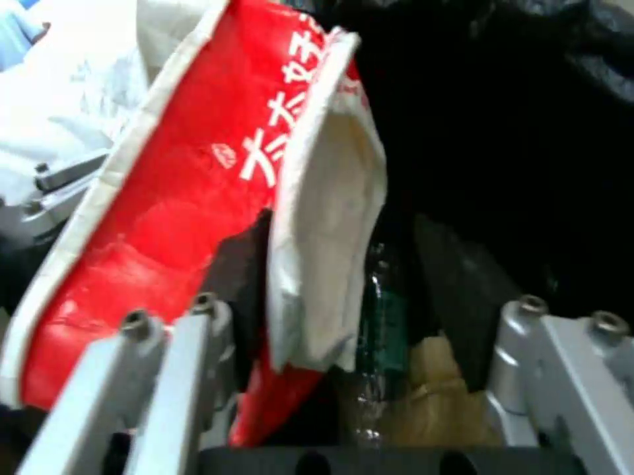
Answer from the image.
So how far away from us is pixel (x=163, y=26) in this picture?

0.469 meters

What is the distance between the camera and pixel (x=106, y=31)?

0.447 meters

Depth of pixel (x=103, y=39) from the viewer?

0.448 meters

